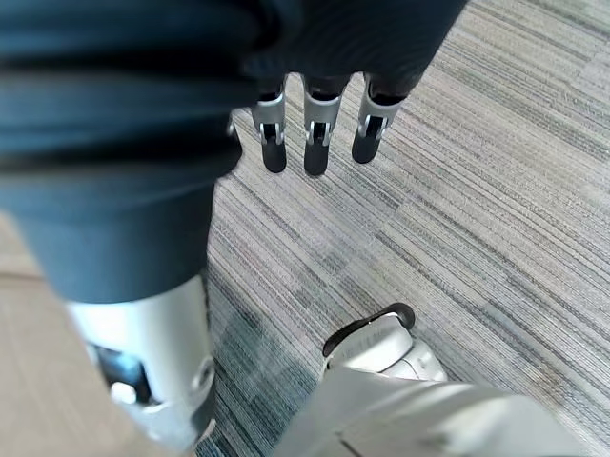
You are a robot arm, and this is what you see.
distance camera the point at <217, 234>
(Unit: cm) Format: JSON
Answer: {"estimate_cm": 68.4}
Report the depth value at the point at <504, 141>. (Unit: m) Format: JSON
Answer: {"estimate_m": 0.577}
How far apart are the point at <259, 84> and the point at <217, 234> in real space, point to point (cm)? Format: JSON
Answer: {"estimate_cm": 65.0}
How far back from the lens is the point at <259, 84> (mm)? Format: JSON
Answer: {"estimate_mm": 61}
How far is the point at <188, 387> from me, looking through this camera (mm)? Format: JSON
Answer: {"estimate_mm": 85}
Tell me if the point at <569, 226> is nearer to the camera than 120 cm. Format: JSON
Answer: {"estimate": true}
